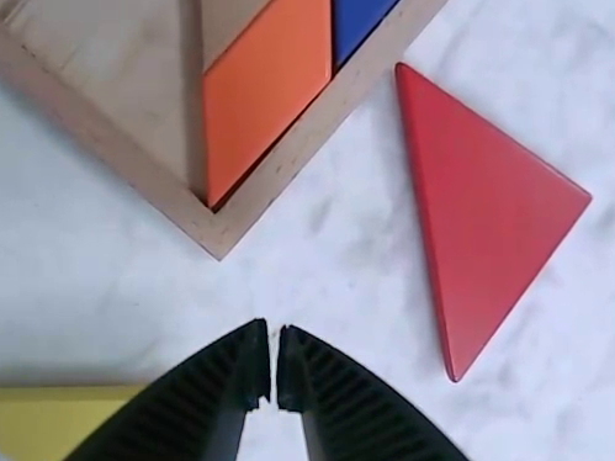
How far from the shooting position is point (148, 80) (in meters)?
0.158

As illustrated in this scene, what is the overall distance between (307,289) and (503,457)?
9.0 cm

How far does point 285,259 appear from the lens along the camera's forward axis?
17.1 centimetres

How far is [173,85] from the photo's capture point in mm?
159

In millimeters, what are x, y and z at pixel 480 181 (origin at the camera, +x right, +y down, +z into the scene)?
(50, -14, 163)

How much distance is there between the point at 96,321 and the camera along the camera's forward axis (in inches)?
6.69

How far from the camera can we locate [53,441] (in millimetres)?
169

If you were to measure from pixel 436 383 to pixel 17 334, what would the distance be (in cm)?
13.2

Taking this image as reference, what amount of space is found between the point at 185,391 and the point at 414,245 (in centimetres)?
9.3

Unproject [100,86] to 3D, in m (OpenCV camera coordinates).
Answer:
(-0.058, -0.040, 0.158)

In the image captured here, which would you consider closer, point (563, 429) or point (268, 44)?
point (268, 44)

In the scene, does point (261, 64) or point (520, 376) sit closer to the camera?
point (261, 64)

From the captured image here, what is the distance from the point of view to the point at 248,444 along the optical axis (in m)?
0.179

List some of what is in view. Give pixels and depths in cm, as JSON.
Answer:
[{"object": "red triangle", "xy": [481, 208], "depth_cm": 16.4}, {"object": "yellow triangle", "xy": [37, 423], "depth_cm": 16.7}]

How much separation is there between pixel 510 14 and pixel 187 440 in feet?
0.477

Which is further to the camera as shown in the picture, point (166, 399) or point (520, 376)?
point (520, 376)

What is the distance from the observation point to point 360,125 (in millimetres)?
166

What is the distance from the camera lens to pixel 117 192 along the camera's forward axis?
0.165 metres
